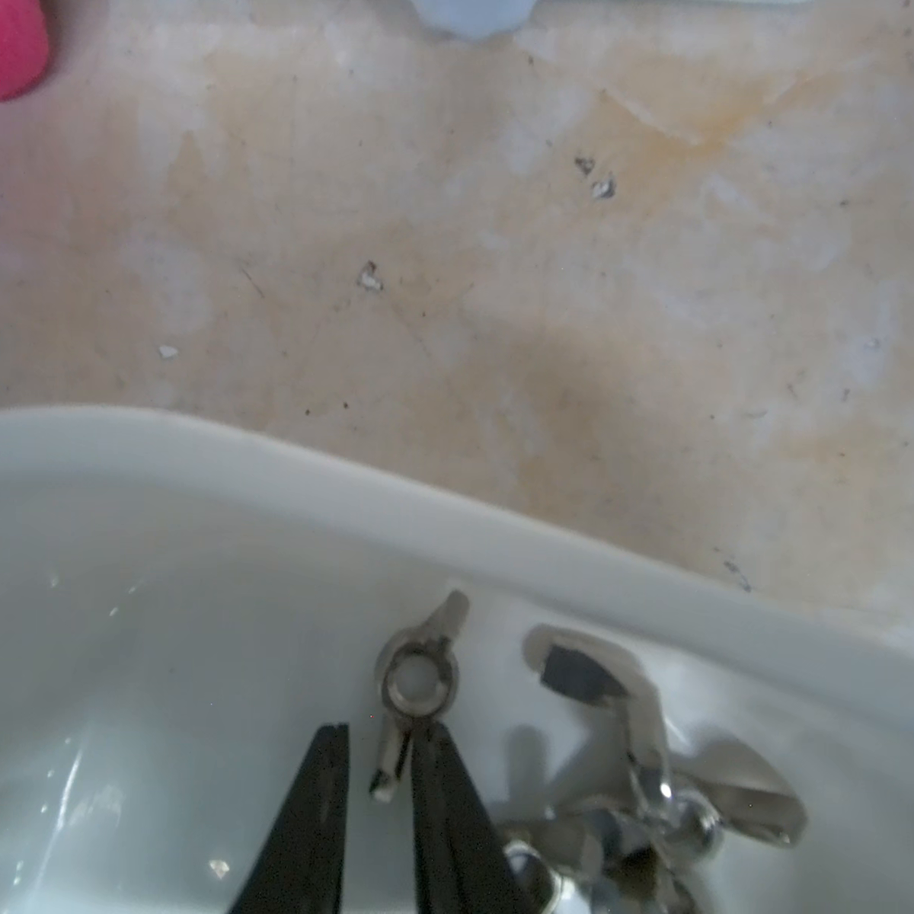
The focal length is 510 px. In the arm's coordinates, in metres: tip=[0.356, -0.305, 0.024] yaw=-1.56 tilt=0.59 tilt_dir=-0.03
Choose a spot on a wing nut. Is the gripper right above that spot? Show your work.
Wing nut: pixel (413, 683)
Where the gripper would land: (394, 747)
Gap right in the picture ≈ 0.004 m
Gap up in the picture ≈ 0.009 m
Picture right, in the arm's axes = (cos(yaw), sin(yaw)) = (cos(-1.56), sin(-1.56)) = (0.011, -1.000)
Picture up, in the arm's axes = (-sin(yaw), cos(yaw)) = (1.000, 0.011)
Move = gap right · picture right + gap up · picture up = 0.004 · (0.011, -1.000) + 0.009 · (1.000, 0.011) = (0.009, -0.004) m
Target = tip + move = (0.356, -0.305) + (0.009, -0.004) = (0.365, -0.309) m
Distance to move = √(0.009² + (-0.004)²) = 0.010 m
Lined up (within 0.02 m)? 0.010 < 0.02, so yes
